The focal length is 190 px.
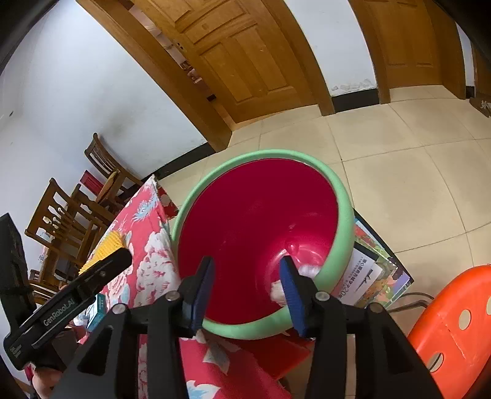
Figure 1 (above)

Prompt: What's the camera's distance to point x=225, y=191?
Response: approximately 12.2 inches

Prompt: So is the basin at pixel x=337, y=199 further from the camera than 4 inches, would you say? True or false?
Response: true

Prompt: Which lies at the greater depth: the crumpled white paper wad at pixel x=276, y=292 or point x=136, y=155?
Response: point x=136, y=155

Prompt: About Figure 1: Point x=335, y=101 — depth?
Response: approximately 38.1 inches

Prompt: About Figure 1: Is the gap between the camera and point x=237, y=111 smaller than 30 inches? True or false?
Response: false

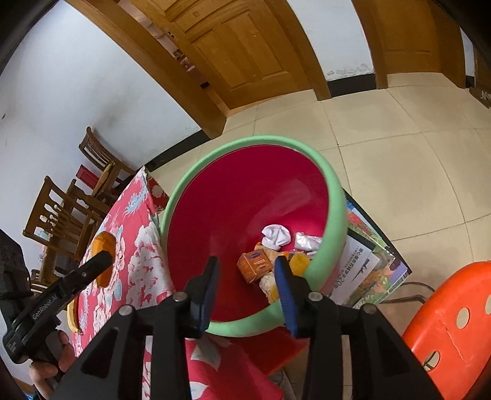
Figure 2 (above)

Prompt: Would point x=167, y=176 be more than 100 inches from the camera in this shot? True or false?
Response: false

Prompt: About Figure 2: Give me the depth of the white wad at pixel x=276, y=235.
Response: approximately 15.6 inches

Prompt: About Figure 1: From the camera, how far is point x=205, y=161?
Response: approximately 60.4 inches

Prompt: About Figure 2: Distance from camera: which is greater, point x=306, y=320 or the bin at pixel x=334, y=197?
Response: the bin at pixel x=334, y=197

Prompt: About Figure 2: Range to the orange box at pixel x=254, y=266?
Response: approximately 13.9 inches

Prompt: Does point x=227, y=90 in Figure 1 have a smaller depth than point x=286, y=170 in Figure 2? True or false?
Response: false

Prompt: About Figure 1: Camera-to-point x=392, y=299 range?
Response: approximately 10.2 inches

